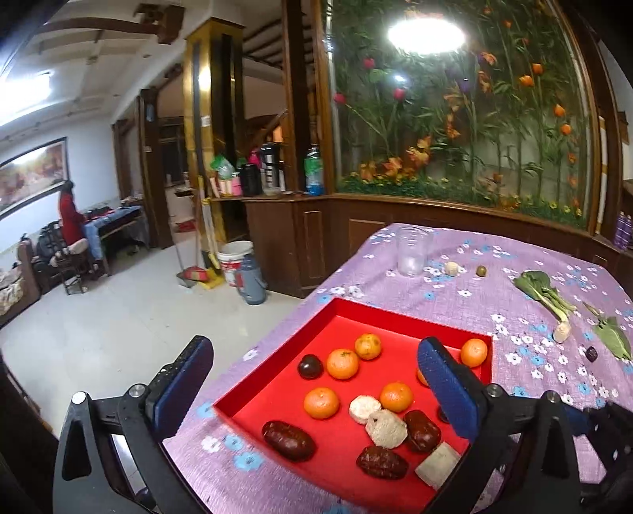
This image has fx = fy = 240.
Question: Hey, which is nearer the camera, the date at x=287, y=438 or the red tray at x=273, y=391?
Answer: The date is in front.

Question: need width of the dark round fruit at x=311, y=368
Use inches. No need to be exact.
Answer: 1 in or so.

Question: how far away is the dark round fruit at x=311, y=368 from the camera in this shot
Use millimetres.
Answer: 253 mm or so.

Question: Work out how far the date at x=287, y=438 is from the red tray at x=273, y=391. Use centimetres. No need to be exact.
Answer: Just about 8 cm.

